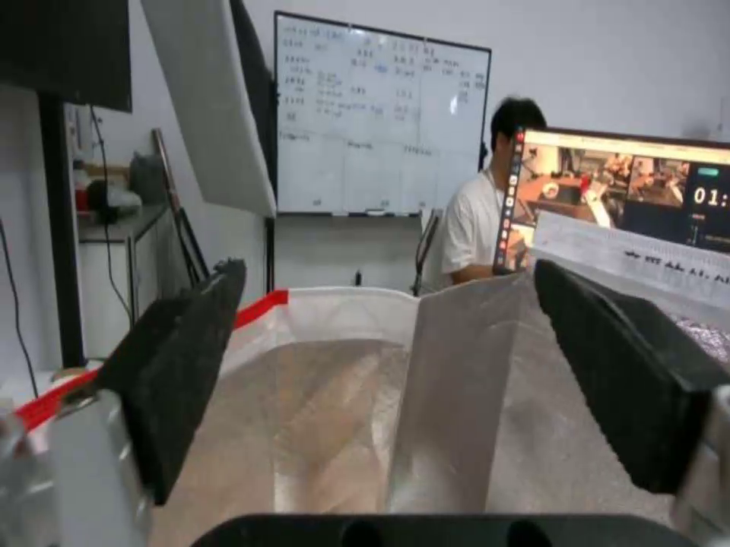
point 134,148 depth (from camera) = 7.8 feet.
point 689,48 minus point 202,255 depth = 3.1 feet.
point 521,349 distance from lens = 0.8 feet.
